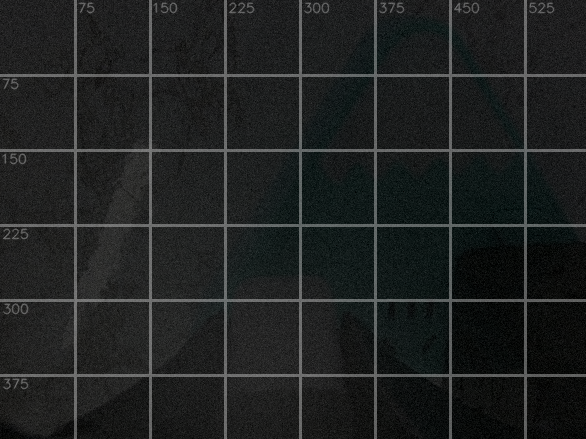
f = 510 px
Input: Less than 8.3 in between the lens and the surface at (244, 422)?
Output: yes
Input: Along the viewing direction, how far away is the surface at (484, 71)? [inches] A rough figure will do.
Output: 7
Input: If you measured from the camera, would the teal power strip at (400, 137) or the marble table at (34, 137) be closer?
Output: teal power strip
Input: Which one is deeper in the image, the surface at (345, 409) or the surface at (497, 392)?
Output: surface at (497, 392)
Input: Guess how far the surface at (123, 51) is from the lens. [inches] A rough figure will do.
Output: 7
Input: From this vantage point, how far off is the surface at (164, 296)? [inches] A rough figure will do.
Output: 8
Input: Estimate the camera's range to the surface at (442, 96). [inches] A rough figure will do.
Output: 6
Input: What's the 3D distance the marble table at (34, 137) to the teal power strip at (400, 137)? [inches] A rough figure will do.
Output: 5
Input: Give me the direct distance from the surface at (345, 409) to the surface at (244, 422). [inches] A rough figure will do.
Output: 1
